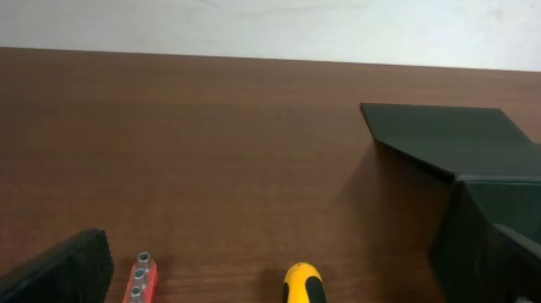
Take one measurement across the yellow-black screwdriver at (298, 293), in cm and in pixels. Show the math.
True span ≈ 2.6 cm
Edges: (283, 293), (324, 293)
Apparent span = 324 - 283 = 41 px
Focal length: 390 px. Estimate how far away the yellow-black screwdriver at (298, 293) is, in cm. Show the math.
Depth = focal length × true span / apparent span = 390 × 2.6 / 41 = 24.7 cm
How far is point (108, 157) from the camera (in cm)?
38.2
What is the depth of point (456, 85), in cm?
61.4
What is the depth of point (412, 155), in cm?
37.0
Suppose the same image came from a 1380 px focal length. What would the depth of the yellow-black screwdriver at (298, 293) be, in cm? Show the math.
Depth = focal length × true span / apparent span = 1380 × 2.6 / 41 = 87.5 cm
